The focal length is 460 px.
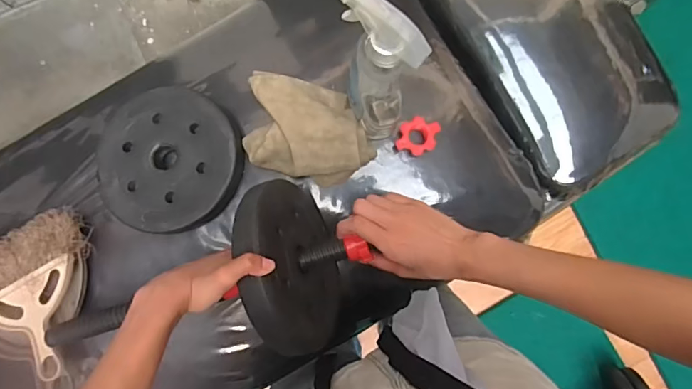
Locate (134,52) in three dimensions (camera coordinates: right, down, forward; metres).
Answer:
(-0.583, -0.393, 1.240)

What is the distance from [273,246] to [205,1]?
1014 millimetres

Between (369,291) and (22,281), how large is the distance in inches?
17.06

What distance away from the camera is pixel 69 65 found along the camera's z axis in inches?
48.90

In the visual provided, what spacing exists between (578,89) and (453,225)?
0.36m

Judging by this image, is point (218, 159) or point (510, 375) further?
point (218, 159)

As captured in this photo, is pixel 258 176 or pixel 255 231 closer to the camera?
pixel 255 231

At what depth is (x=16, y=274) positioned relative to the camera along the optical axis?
1.755 feet

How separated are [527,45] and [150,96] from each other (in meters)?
0.53

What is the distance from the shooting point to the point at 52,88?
122.3 centimetres

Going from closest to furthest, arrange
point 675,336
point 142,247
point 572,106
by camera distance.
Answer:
point 675,336 < point 142,247 < point 572,106

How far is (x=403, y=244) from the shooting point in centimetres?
43.4

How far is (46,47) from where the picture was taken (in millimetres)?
1248

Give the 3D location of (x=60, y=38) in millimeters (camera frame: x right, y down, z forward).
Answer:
(-798, -437, 1255)

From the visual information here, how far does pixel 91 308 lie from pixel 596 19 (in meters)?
0.82

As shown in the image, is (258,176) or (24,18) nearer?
(258,176)

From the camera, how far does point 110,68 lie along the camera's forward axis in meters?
1.24

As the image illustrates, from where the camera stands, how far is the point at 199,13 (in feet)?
3.94

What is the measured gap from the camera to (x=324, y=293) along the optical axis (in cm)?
50.8

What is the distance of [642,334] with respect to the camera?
1.101ft

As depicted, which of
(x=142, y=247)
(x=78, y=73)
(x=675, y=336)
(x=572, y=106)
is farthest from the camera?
(x=78, y=73)

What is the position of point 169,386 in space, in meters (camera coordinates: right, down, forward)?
(-0.212, 0.228, 0.567)

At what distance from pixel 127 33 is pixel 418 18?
960mm
